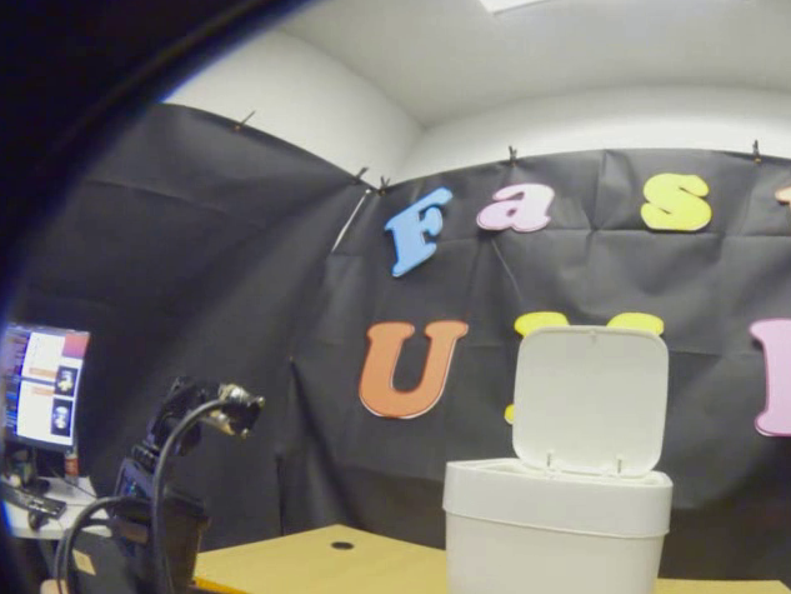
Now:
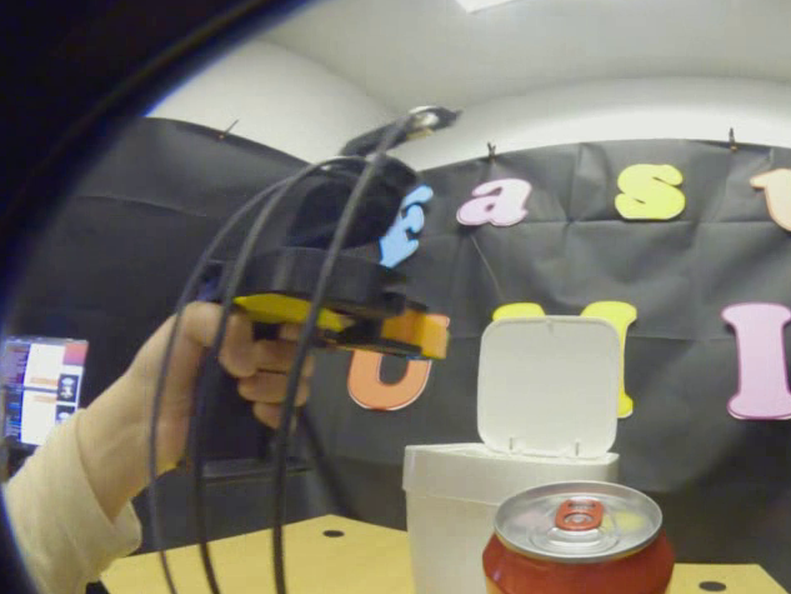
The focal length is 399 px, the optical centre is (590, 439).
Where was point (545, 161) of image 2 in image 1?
[569, 167]
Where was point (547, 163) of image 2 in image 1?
[571, 169]
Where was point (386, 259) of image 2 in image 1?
[402, 262]
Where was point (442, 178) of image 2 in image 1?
[462, 180]
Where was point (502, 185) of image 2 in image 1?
[524, 190]
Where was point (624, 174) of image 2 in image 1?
[649, 183]
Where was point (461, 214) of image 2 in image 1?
[482, 218]
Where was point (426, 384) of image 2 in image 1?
[443, 392]
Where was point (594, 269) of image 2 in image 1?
[619, 279]
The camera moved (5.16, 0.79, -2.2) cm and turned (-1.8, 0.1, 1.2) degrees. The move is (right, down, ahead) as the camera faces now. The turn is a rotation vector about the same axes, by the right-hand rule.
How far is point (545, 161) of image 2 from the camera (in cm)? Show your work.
In image 1: (569, 167)
Lens distortion: too large to triangulate
Depth by eye ≈ 95.7 cm
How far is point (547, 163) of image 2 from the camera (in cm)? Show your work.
In image 1: (571, 169)
Lens distortion: too large to triangulate
Depth by eye ≈ 95.5 cm
